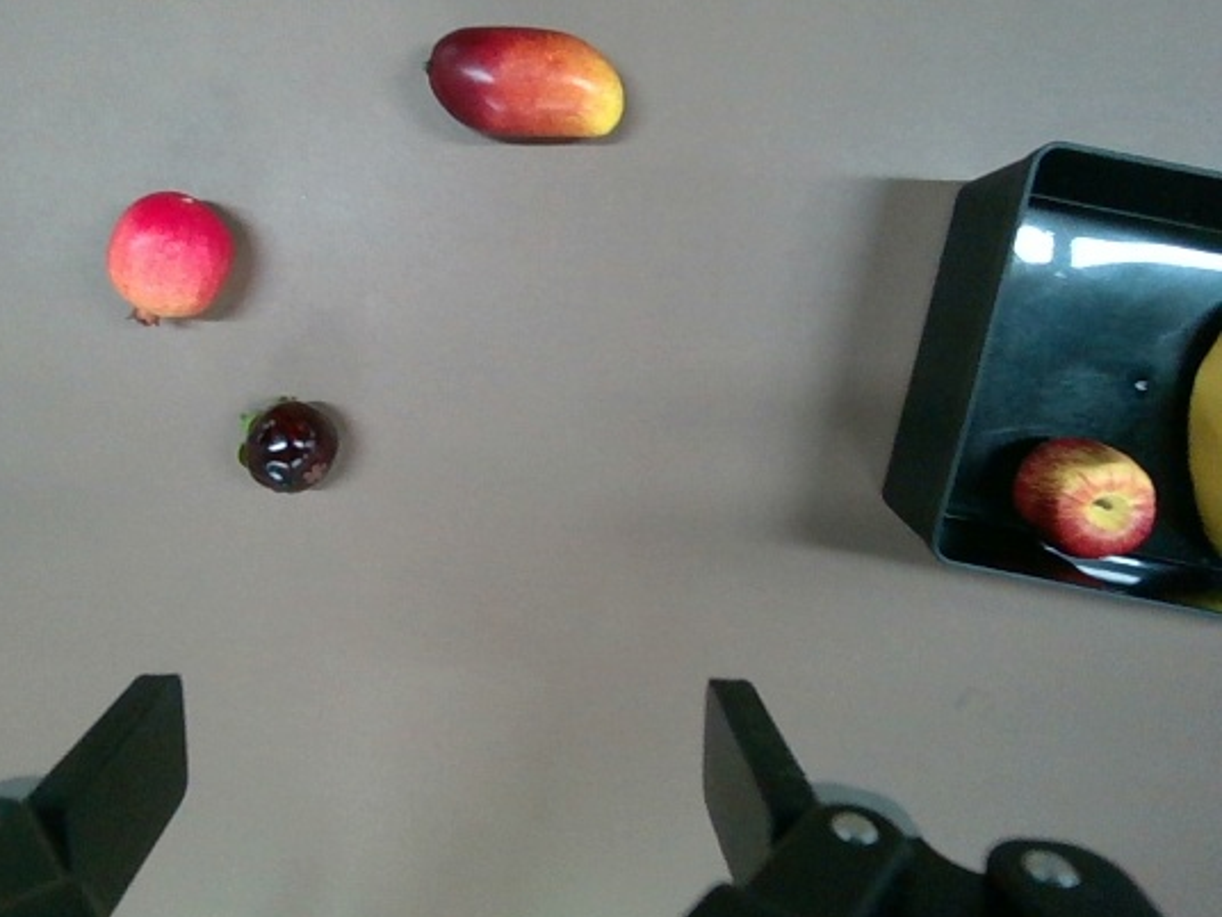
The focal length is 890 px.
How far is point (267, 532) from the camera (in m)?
0.622
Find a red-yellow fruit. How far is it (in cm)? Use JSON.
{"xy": [169, 245], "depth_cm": 53.3}
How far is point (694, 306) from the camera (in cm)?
58.9
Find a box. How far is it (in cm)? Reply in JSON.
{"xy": [1072, 322], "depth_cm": 58.0}
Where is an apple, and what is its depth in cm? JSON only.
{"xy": [1081, 493], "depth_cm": 53.1}
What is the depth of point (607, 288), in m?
0.590
